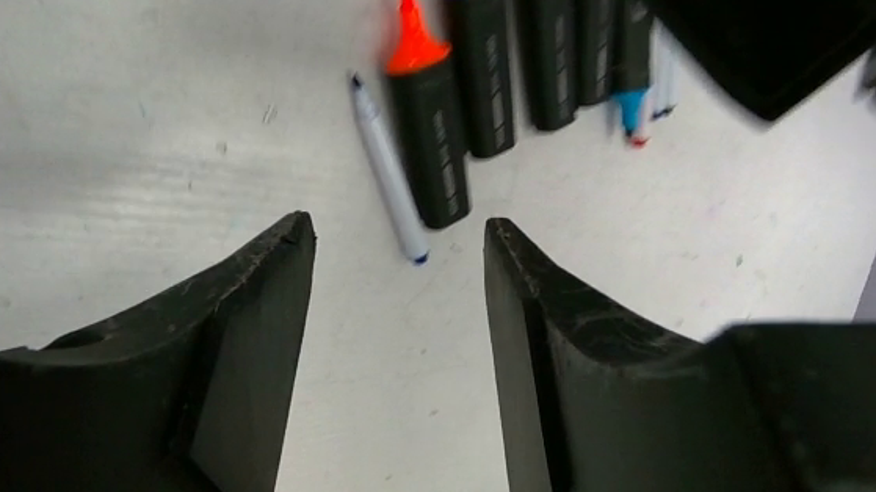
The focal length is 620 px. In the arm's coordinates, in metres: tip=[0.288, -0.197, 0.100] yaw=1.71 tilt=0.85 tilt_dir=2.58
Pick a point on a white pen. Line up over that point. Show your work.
White pen: pixel (384, 159)
Where the gripper would land: (257, 153)
Gap right in the picture ≈ 0.050 m
Gap up in the picture ≈ -0.009 m
Picture right, in the arm's axes = (cos(yaw), sin(yaw)) = (cos(1.71), sin(1.71)) = (-0.139, 0.990)
Picture up, in the arm's axes = (-sin(yaw), cos(yaw)) = (-0.990, -0.139)
Move = gap right × picture right + gap up × picture up = 0.050 × (-0.139, 0.990) + (-0.009) × (-0.990, -0.139) = (0.002, 0.051) m
New position = tip + move = (0.288, -0.197) + (0.002, 0.051) = (0.290, -0.146) m
Length of the move = √(0.002² + 0.051²) = 0.051 m
Lined up before moving (within 0.02 m)? 0.051 ≥ 0.02, so no
